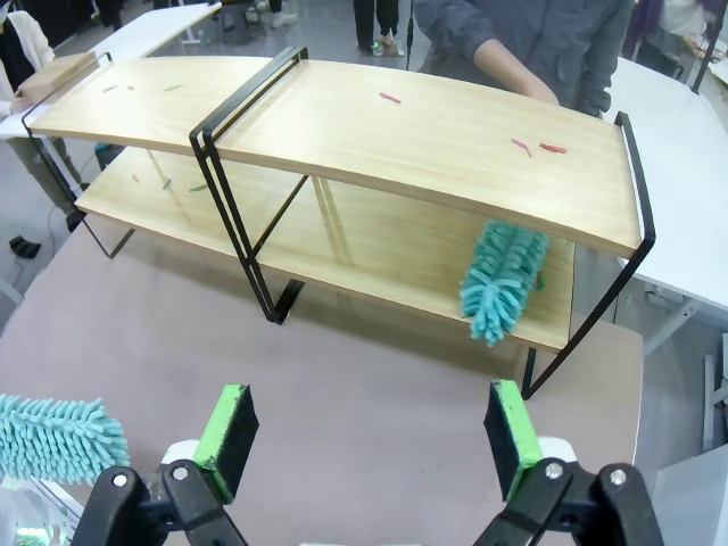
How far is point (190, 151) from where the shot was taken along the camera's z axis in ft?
1.25

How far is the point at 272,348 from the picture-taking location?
62.0 cm

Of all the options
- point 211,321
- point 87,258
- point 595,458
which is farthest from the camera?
point 87,258

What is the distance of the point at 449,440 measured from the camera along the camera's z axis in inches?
20.91

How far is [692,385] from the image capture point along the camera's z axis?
117.7cm

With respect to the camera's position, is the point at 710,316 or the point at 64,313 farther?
the point at 710,316

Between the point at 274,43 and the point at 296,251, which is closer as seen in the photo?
the point at 296,251

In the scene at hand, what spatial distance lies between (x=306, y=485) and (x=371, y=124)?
0.45m

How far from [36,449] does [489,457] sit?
1.899 feet

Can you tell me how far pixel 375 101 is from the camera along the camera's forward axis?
39.7 centimetres

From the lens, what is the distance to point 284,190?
0.59m

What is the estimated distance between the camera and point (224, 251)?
0.53 m

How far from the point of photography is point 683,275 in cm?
64.7

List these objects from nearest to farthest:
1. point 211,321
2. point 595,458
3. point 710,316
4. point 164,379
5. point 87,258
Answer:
1. point 595,458
2. point 164,379
3. point 211,321
4. point 87,258
5. point 710,316

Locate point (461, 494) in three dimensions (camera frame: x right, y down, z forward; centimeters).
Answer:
(12.9, 28.4, 48.8)

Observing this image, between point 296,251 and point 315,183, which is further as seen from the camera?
point 315,183

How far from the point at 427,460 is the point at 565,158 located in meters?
0.41

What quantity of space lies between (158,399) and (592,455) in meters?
0.66

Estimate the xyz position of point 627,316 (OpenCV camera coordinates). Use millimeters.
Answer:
(1002, 135, 1342)

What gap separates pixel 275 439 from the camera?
54.1cm

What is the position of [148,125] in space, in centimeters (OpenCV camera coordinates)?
(-24.9, -18.0, 40.7)

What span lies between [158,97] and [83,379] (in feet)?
1.61

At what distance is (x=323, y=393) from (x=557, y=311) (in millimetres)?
340
